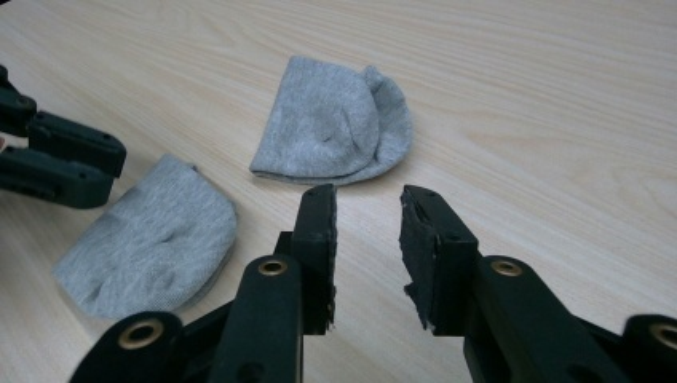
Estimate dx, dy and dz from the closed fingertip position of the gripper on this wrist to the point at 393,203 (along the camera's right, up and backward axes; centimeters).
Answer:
(2.0, 0.0, -7.0)

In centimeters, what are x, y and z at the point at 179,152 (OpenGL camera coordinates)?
(-10.1, 2.5, -22.0)

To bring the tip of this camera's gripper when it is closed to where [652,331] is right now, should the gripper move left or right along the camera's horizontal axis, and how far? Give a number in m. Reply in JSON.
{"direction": "right", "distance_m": 0.042}

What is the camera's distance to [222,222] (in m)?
0.166

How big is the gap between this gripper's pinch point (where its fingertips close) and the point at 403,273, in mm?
61

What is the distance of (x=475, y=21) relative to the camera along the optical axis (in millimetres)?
272

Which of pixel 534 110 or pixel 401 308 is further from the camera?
pixel 534 110

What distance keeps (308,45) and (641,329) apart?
0.268 m

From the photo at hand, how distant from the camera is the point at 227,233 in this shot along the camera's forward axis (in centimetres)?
16.3

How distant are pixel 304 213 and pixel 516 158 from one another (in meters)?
0.154

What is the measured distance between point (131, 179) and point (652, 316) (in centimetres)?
23.8

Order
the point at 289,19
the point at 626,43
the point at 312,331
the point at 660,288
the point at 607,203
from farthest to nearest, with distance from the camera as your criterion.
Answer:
the point at 289,19 > the point at 626,43 > the point at 607,203 > the point at 660,288 > the point at 312,331

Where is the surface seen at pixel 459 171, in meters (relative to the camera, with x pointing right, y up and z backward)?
(0.067, 0.011, -0.191)

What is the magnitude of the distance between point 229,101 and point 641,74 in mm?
272

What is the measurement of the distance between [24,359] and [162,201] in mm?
89

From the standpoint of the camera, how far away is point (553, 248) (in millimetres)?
160

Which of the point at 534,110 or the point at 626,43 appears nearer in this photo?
the point at 534,110

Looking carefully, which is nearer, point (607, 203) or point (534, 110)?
point (607, 203)

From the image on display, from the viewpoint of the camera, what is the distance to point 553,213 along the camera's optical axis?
6.71 inches

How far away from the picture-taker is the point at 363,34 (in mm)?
276

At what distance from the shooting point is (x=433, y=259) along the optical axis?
0.073 m

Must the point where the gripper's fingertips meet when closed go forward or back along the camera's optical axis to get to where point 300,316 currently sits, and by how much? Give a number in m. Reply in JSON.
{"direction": "back", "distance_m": 0.054}

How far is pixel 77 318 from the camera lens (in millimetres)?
163

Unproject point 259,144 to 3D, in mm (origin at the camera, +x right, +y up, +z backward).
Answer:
(-45, 27, -199)

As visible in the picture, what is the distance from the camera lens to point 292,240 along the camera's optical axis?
0.242 ft

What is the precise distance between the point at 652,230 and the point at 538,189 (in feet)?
0.164

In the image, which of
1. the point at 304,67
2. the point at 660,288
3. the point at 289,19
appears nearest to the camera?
the point at 660,288
